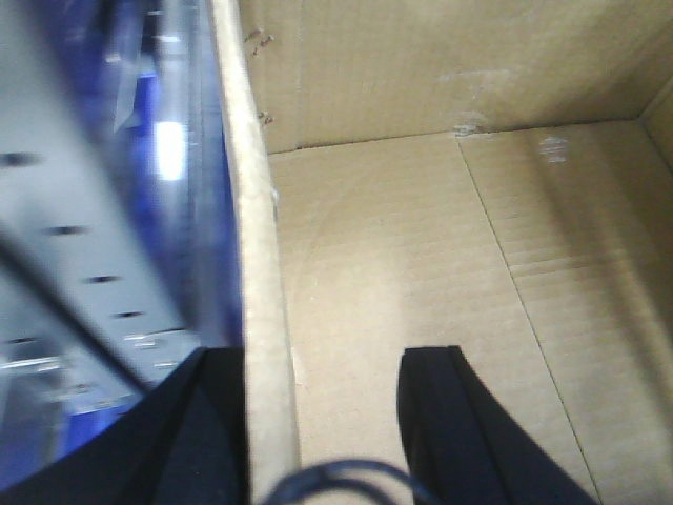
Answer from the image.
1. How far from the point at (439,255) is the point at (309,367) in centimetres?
roughly 10.3 centimeters
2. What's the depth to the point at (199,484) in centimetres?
roughly 7.9 centimeters
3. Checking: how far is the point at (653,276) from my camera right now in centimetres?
roughly 32.1 centimeters
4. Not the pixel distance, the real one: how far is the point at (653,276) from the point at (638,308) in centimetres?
roughly 2.6 centimeters
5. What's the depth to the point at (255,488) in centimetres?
roughly 7.5 centimeters
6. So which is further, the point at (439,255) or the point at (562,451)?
the point at (439,255)
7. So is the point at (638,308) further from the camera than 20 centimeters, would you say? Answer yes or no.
yes
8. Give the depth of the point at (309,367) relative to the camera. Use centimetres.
roughly 28.5 centimeters
